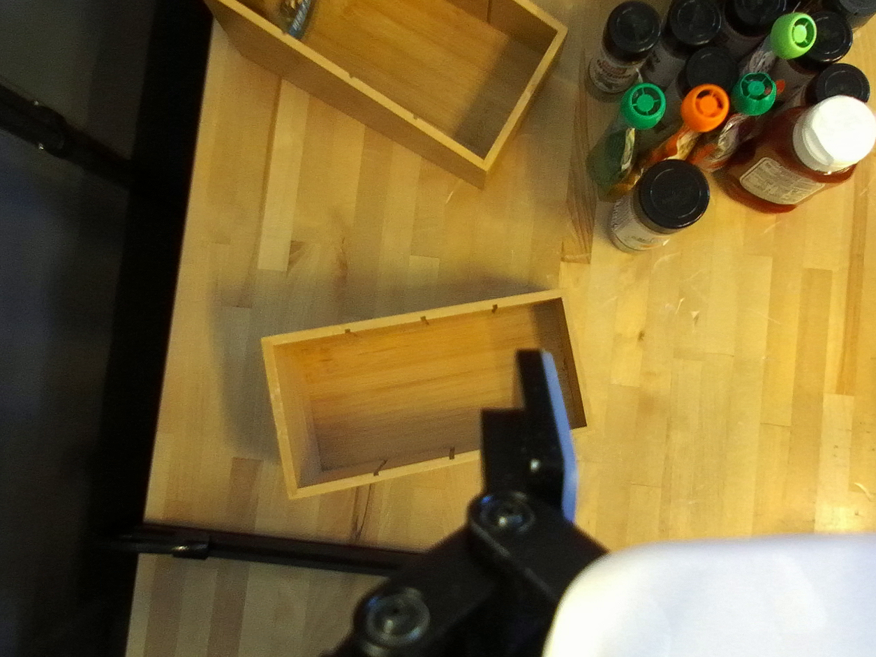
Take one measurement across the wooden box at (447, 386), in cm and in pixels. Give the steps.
Real size ≈ 26.2 cm
Edge pixels: (274, 418), (574, 363)
Apparent size = sqrt((574 - 274)^2 + (418 - 363)^2) = 305 px
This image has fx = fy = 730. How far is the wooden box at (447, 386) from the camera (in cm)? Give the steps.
Depth = focal length * real size / apparent size = 730 * 26.2 / 305 = 62.7 cm
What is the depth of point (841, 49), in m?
0.589
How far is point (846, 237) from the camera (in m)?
0.686
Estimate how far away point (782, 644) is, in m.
0.069
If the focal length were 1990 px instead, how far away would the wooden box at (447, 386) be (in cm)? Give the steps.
Depth = focal length * real size / apparent size = 1990 * 26.2 / 305 = 170.9 cm
